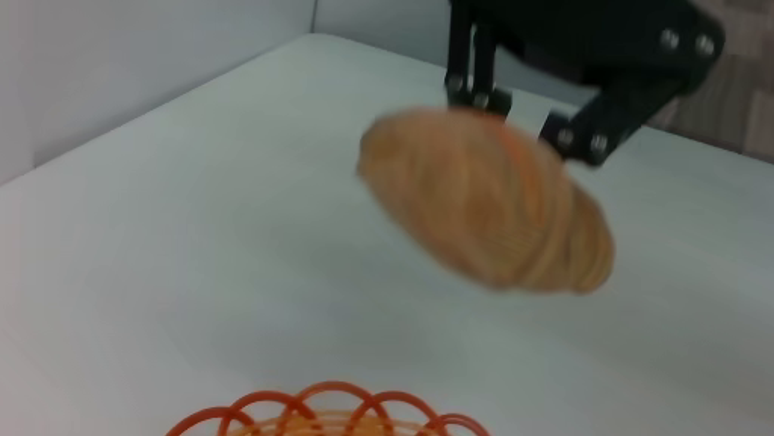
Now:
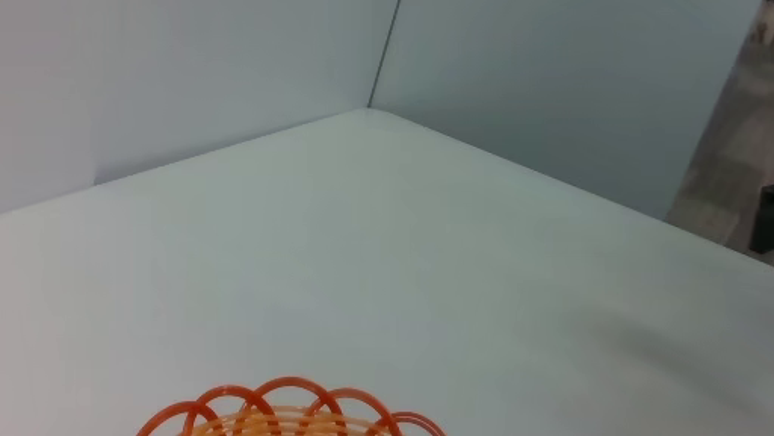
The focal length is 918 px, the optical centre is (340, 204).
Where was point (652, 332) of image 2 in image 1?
[624, 245]
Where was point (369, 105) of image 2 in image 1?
[312, 28]
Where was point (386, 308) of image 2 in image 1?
[356, 263]
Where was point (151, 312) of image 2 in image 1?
[115, 308]
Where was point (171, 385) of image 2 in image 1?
[146, 389]
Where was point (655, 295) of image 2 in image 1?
[623, 204]
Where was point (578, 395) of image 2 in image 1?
[559, 330]
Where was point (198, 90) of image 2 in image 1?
[130, 49]
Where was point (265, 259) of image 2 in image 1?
[225, 227]
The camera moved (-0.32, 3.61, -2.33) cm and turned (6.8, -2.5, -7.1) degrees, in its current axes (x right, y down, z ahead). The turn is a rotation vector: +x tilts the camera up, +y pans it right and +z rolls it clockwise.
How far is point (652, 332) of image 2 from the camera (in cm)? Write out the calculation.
Same point in image 1: (624, 245)
Lens distortion: small
With the camera's turn undone = (624, 245) rotated by (-6.8, 2.5, 7.1) degrees = (659, 395)
Shift in y = 395 - 332 = 63 px
Pixels from centre = 395 - 204 = 191 px
Depth = (focal length * move down - pixels from centre * move ahead) / shift = (918 * 3.61 - 191 * (-2.33)) / 63 = (3313.98 - (-445.03)) / 63 = 3759.01 / 63 = 59.7 cm
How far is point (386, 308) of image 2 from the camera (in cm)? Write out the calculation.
Same point in image 1: (356, 263)
Lens distortion: small
With the camera's turn undone = (356, 263) rotated by (-6.8, 2.5, 7.1) degrees = (382, 378)
Shift in y = 378 - 308 = 70 px
Pixels from centre = 378 - 204 = 174 px
Depth = (focal length * move down - pixels from centre * move ahead) / shift = (918 * 3.61 - 174 * (-2.33)) / 70 = (3313.98 - (-405.42)) / 70 = 3719.4 / 70 = 53.1 cm
